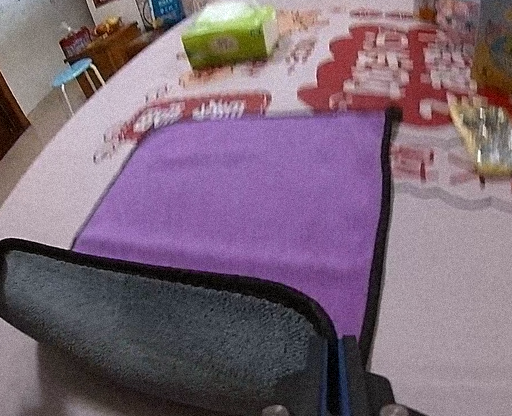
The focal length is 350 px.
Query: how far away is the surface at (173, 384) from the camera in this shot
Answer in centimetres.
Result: 14.7 centimeters
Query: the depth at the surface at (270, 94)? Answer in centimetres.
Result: 42.3 centimeters
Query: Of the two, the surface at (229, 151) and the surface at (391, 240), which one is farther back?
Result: The surface at (229, 151)
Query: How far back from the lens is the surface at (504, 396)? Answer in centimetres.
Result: 14.6 centimeters
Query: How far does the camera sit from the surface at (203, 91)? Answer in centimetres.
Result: 47.6 centimeters
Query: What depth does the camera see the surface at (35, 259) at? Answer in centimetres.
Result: 20.9 centimeters
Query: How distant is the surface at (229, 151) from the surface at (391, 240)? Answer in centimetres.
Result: 18.7 centimeters
